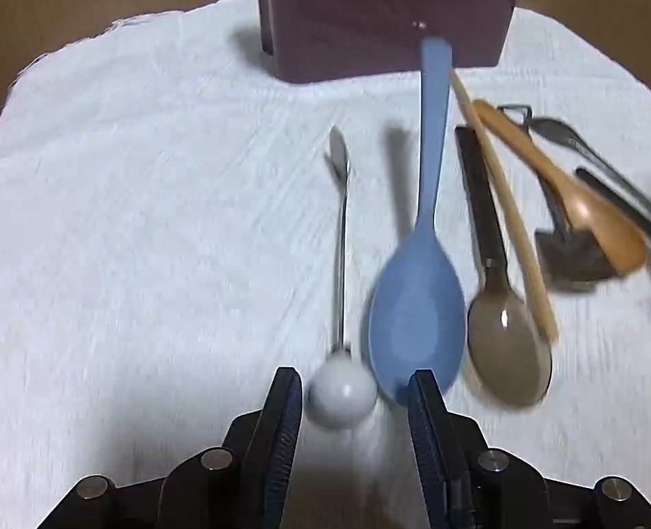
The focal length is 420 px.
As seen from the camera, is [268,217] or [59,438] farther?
[268,217]

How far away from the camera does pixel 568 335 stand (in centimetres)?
14.0

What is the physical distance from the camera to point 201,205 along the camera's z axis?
0.595ft

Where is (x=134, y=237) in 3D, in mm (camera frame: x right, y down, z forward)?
(-84, -12, 170)

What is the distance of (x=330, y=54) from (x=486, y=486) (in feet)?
0.810

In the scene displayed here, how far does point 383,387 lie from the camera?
0.415 feet

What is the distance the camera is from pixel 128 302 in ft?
0.493

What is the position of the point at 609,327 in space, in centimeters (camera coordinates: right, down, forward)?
(11.5, 2.6, 14.2)

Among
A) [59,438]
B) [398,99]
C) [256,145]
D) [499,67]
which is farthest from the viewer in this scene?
[499,67]

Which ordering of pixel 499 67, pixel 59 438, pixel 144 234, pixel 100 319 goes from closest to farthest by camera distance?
pixel 59 438 < pixel 100 319 < pixel 144 234 < pixel 499 67

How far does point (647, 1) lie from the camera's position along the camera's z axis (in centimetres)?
38.8

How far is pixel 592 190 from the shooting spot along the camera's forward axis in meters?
0.194

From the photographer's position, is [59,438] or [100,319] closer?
[59,438]

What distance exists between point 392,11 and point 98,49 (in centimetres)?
25.9

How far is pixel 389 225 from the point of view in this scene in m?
0.175

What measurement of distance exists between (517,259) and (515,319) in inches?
1.33

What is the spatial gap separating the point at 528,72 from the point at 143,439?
343 millimetres

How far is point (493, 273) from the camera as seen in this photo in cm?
15.4

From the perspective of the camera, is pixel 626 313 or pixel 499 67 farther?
pixel 499 67

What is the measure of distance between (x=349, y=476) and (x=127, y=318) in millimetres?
97

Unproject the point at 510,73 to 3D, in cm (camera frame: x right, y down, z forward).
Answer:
(13.9, -14.7, 27.5)

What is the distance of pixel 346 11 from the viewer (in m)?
0.219

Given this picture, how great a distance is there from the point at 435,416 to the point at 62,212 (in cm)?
19.3
